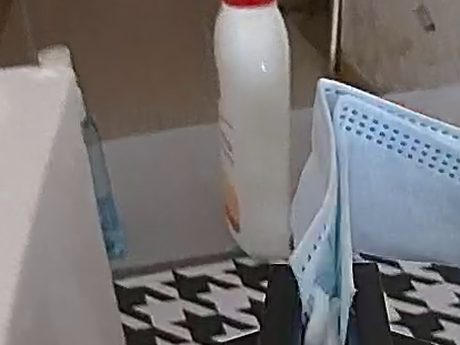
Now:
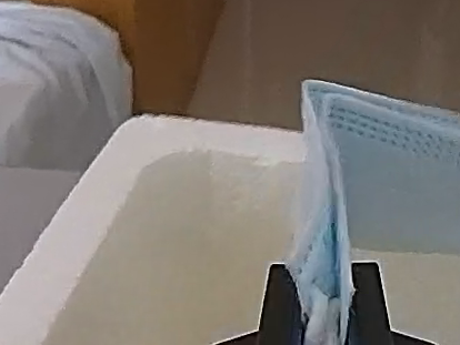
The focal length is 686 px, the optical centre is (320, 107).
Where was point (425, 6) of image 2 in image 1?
[195, 6]
